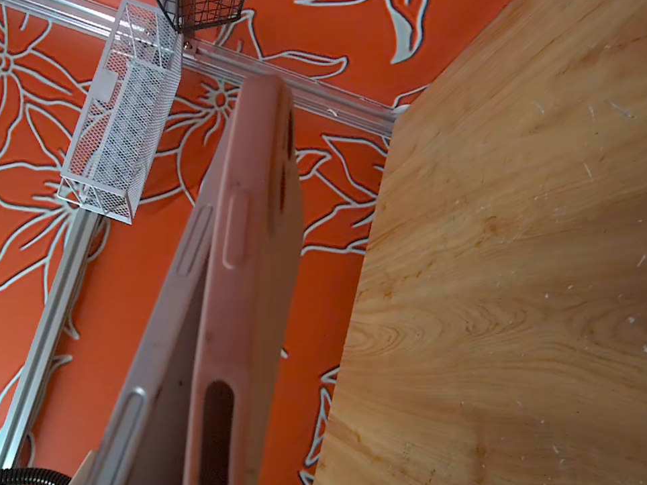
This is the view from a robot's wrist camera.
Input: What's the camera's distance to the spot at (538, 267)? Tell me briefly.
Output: About 0.368 m.
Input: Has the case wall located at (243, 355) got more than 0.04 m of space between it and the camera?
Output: Yes.
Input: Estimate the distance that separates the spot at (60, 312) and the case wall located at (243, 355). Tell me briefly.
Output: Roughly 0.638 m in a straight line.
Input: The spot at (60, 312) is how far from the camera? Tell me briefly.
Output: Approximately 0.589 m.
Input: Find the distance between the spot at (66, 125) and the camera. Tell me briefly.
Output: It's about 0.657 m away.
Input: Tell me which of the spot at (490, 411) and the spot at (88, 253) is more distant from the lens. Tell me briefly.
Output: The spot at (88, 253) is farther.
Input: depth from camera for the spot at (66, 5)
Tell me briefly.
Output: Looks like 0.676 m.
